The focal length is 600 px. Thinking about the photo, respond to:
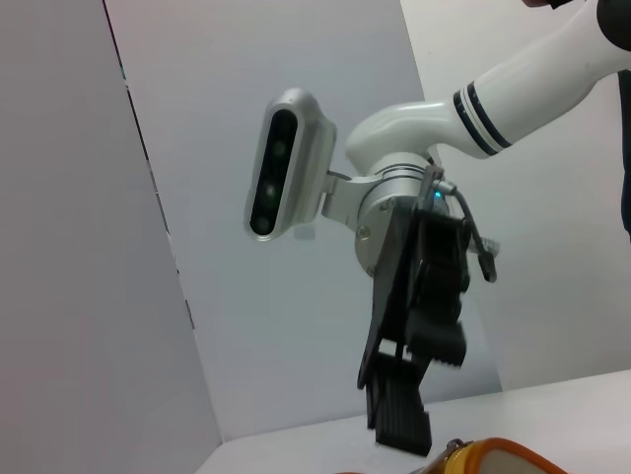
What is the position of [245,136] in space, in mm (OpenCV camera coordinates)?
(-90, -148, 858)

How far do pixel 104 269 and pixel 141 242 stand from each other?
4.21 inches

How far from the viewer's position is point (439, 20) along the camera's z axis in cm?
135.1

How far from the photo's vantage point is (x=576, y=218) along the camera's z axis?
3.616ft

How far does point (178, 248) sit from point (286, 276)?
17.0 centimetres

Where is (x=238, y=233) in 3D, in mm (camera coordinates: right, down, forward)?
(-103, -9, 872)

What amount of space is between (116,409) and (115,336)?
0.08m

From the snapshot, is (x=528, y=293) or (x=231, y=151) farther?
(x=528, y=293)

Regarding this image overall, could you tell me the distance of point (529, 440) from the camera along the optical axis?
2.075 feet

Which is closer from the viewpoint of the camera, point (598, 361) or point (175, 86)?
point (175, 86)

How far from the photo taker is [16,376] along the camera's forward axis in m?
0.55

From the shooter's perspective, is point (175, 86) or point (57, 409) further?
point (175, 86)

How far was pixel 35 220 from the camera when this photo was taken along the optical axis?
63.0 cm

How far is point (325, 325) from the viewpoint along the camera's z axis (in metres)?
0.85

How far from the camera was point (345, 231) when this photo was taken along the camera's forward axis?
2.738 feet

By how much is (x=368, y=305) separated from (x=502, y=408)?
214mm

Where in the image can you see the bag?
(504, 455)

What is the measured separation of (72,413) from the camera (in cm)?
60.7
